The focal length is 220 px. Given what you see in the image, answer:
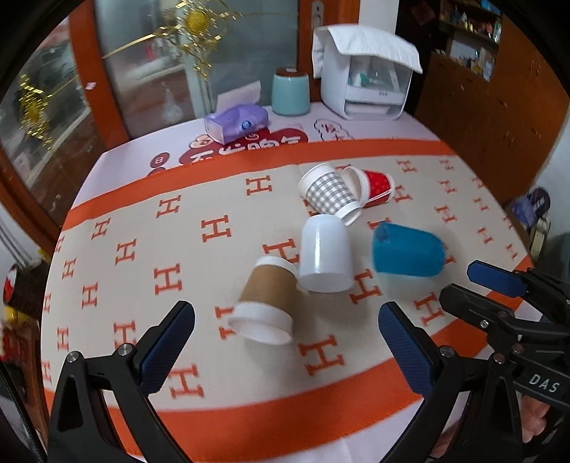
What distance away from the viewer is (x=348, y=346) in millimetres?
239

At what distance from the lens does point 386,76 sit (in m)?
0.447

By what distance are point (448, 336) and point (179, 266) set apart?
1.359ft

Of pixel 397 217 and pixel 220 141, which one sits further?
pixel 220 141

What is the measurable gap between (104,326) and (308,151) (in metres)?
0.516

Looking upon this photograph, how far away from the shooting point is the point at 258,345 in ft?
0.792

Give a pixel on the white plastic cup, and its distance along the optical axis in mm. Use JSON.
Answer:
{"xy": [326, 258], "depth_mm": 244}

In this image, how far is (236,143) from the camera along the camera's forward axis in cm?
47.6

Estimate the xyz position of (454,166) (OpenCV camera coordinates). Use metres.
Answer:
(0.490, -0.218, 0.463)

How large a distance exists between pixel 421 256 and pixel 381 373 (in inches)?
6.36

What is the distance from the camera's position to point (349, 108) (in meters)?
0.525

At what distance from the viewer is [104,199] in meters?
0.384

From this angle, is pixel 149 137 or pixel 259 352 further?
pixel 149 137

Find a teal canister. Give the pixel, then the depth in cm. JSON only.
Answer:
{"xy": [290, 91], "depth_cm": 48.9}

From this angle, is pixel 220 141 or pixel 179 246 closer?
pixel 179 246

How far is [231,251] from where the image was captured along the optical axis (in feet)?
1.027

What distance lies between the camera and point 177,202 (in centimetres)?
36.8

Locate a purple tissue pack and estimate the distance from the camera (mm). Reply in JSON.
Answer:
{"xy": [237, 123], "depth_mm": 453}

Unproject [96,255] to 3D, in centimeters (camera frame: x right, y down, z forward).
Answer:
(-35.6, 2.6, 30.2)

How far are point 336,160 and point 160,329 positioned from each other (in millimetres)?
446

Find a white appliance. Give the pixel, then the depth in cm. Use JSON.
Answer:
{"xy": [367, 78], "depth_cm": 45.0}

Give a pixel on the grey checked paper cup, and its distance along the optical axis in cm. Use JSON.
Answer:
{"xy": [330, 192], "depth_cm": 30.0}

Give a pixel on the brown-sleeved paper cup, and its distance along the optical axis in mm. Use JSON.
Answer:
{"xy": [265, 303], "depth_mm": 205}
